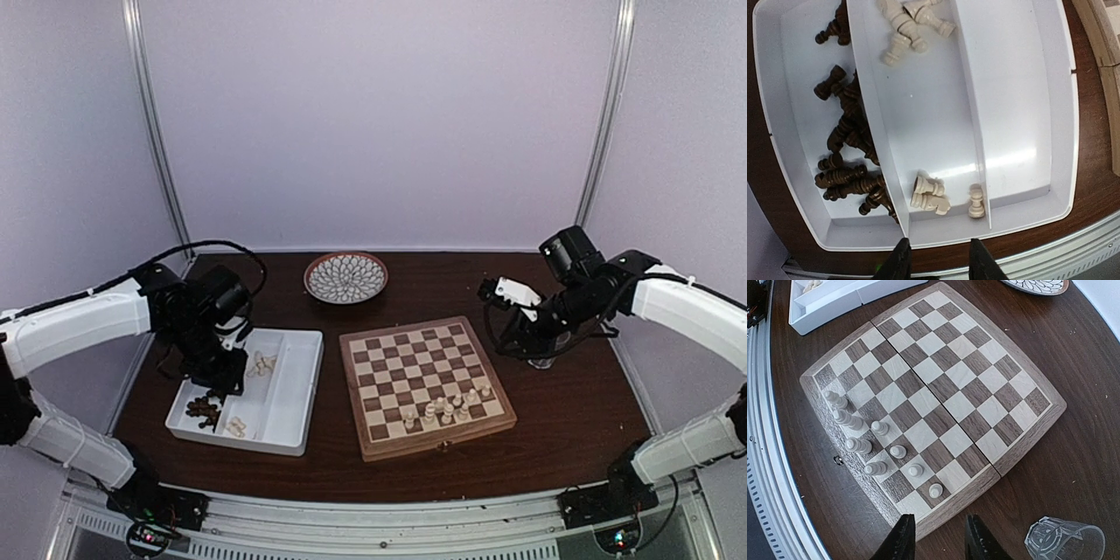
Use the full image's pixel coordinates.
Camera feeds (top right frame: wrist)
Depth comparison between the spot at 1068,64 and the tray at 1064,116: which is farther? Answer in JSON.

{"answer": "tray at 1064,116"}

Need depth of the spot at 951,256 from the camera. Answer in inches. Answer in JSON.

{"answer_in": 8.7}

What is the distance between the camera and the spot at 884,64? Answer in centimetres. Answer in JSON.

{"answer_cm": 15.6}

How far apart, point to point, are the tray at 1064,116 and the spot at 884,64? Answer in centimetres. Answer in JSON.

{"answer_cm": 16.2}

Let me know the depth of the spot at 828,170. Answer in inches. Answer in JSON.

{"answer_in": 6.9}

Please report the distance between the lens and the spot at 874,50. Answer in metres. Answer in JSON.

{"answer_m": 0.151}

